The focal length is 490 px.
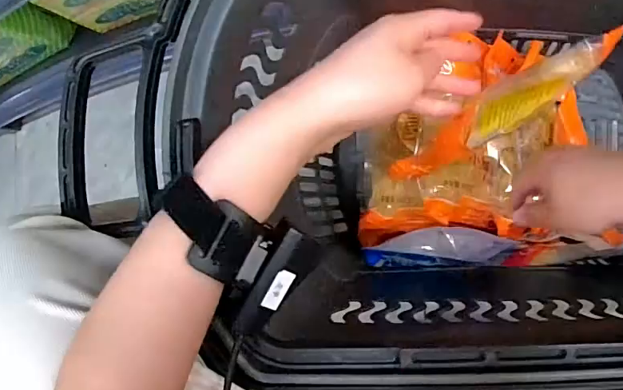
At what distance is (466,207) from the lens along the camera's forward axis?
45.2 centimetres

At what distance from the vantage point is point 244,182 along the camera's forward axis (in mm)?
242

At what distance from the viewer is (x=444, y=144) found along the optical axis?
0.353 meters

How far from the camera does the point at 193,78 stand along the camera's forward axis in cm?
35.8

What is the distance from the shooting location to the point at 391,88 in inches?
10.11

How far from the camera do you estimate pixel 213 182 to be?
0.242m

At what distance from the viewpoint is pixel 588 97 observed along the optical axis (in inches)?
22.79

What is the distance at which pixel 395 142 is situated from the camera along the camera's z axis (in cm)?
48.7

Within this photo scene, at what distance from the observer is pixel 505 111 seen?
0.383 meters
